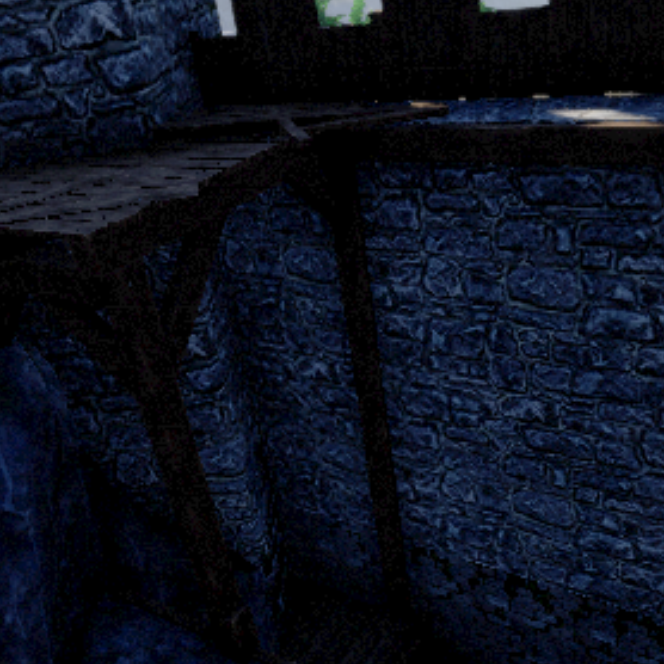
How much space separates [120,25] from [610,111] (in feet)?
16.0

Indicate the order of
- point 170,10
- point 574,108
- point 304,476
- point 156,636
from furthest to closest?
1. point 304,476
2. point 170,10
3. point 156,636
4. point 574,108

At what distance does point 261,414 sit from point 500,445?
12.8 ft

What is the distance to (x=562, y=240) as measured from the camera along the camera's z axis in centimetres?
780

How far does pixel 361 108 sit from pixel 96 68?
2.76m

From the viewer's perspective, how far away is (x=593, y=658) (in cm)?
1008

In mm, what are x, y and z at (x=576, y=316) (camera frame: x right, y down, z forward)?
(2565, -125, 8057)

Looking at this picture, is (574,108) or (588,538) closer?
(574,108)

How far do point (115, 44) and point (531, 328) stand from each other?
523 cm

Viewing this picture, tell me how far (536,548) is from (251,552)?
4123mm

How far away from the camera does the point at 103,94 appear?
8338 mm

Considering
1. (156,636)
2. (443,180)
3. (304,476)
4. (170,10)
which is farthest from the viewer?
(304,476)

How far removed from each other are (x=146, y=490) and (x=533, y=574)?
18.0 feet

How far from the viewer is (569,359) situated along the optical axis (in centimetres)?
832

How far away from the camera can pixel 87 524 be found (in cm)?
943

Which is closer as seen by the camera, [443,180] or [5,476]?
[5,476]

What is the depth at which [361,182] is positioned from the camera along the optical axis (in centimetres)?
881

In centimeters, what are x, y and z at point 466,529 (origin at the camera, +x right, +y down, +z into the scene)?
(187, 275, 1031)

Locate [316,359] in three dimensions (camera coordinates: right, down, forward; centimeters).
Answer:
(-21, 42, 1044)

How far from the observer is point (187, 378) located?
9809 millimetres

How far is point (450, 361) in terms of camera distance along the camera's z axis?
9220mm

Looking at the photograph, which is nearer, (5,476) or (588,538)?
(5,476)

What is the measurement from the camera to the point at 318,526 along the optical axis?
12.1m
